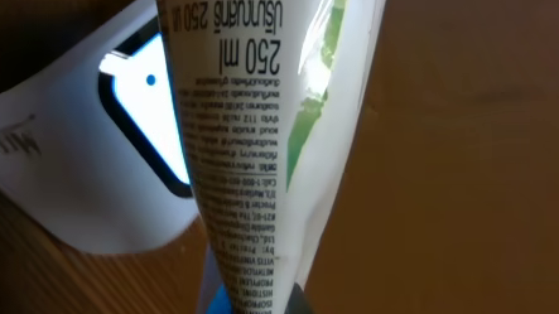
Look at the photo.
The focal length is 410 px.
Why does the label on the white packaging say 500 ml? It doesn't; the label says 250 ml.
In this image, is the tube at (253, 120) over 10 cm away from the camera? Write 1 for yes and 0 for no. 0
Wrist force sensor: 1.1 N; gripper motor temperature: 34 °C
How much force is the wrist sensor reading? 1.1 N
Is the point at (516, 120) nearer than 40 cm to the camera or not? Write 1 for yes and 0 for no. 1
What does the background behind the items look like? A plain brown surface
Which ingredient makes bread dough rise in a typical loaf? Yeast
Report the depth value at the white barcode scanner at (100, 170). around 14.1 cm
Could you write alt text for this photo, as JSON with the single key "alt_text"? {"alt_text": "Close-up of an upside-down white package with dark printed text, beside a white device with a glowing, black-rimmed window."}
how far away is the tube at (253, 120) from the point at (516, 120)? around 23.3 cm
